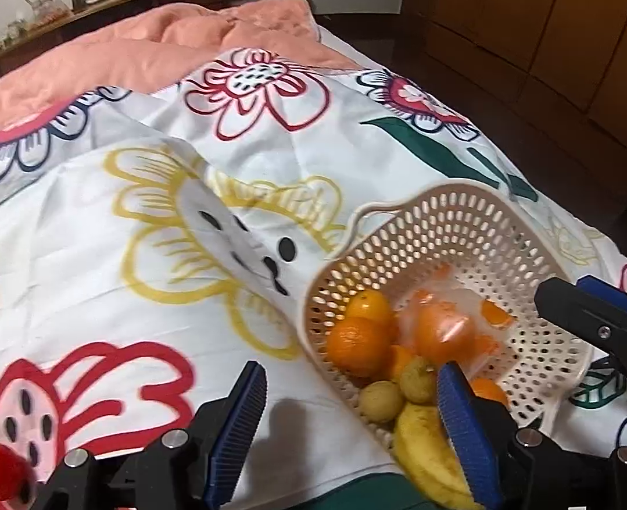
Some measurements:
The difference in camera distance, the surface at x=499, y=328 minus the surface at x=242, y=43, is -47.3 cm.
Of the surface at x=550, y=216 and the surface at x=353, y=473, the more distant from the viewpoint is the surface at x=550, y=216.
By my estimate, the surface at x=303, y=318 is 22.2 cm from the camera.
